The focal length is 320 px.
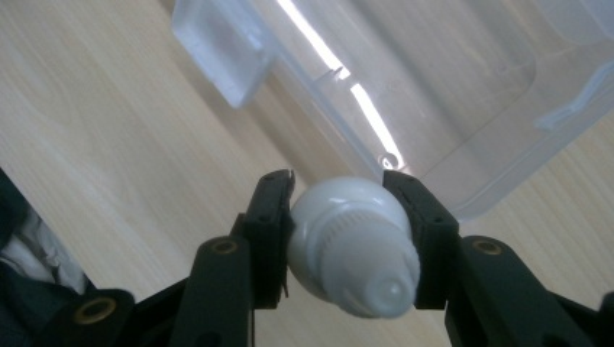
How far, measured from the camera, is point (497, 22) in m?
0.253

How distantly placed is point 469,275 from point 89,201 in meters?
0.276

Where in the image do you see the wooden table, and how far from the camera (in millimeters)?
(102,138), 248 millimeters

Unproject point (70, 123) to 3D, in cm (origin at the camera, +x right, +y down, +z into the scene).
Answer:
(-18.7, -3.9, 24.7)

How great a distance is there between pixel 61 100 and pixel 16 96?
34 millimetres

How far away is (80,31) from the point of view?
0.808 ft

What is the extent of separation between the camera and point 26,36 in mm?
246

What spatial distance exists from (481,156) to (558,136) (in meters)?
0.066

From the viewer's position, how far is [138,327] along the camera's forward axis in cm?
5.8

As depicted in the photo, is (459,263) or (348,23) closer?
(459,263)

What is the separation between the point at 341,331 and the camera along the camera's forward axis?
0.828 feet

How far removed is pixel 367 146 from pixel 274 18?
12.6cm

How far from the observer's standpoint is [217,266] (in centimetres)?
6.4

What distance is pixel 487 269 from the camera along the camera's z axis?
0.205 feet

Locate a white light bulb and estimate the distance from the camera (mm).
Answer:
(351, 246), 66 mm

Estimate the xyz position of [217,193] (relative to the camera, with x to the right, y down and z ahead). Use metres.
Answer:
(-0.070, 0.016, 0.249)

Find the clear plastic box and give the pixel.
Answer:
[451,94]

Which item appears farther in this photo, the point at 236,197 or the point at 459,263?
the point at 236,197

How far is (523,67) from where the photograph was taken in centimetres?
25.4
